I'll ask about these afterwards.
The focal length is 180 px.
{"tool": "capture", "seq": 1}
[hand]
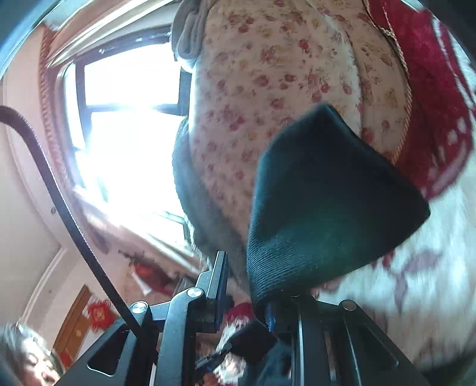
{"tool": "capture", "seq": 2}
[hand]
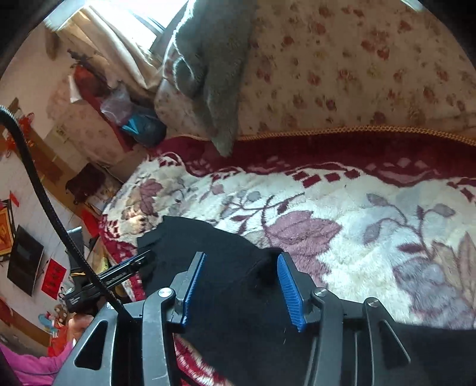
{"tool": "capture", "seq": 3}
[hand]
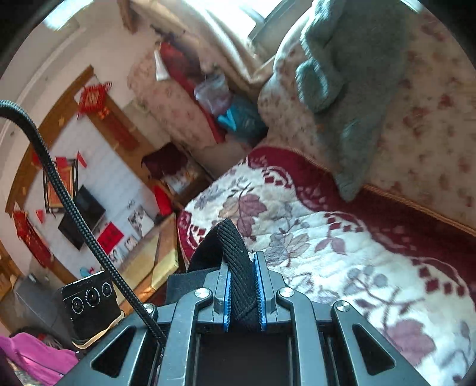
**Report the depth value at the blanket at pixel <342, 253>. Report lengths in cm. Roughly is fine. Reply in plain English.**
About 32 cm.

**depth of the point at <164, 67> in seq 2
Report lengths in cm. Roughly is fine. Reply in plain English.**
The point at <164, 67> in seq 2 sits about 54 cm away.

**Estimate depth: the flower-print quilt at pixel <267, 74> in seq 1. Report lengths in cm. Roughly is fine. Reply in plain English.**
About 30 cm from the camera.

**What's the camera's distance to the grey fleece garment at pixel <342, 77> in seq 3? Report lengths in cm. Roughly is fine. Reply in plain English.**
Estimated at 27 cm.

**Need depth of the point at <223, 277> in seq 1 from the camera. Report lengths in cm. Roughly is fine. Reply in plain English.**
The depth is 10 cm.

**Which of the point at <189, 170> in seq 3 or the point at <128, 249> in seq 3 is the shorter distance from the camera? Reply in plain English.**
It's the point at <189, 170> in seq 3.

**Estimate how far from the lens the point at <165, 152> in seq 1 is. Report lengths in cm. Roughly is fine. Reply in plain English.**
Around 119 cm.

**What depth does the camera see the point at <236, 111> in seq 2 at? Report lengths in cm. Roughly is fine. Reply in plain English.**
Estimated at 43 cm.

